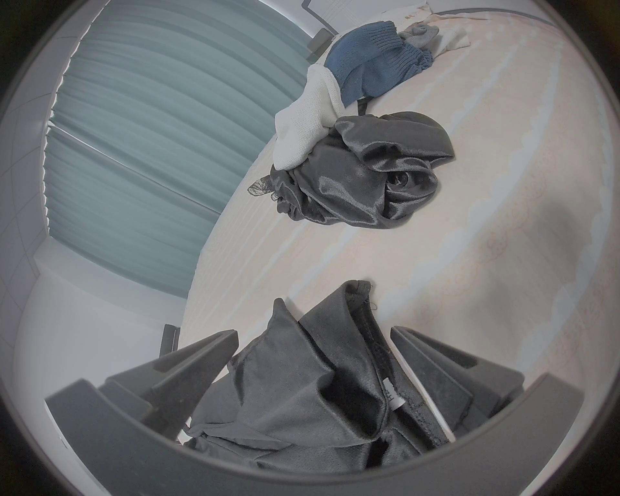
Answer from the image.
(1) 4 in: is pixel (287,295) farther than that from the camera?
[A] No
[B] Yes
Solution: [B] Yes
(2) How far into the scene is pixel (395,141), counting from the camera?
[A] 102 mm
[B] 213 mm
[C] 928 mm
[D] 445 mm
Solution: [A] 102 mm
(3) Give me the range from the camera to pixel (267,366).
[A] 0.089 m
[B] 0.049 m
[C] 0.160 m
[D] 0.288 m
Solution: [C] 0.160 m
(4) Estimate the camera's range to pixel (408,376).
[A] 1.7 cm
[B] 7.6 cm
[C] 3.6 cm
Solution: [B] 7.6 cm
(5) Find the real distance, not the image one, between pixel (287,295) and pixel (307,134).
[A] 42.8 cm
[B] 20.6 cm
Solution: [B] 20.6 cm
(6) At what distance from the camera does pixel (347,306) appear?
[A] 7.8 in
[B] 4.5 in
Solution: [B] 4.5 in
